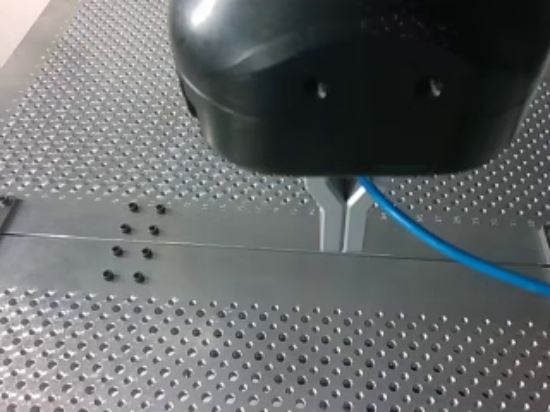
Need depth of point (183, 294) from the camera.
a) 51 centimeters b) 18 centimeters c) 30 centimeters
a
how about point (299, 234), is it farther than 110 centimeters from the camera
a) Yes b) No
b
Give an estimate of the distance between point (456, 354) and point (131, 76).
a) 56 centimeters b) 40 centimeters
a
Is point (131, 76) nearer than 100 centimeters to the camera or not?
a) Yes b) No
a
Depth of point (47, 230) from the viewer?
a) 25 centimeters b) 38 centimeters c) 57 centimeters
c
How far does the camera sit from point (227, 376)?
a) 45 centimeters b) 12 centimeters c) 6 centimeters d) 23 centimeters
a
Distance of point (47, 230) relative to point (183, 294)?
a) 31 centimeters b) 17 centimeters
b
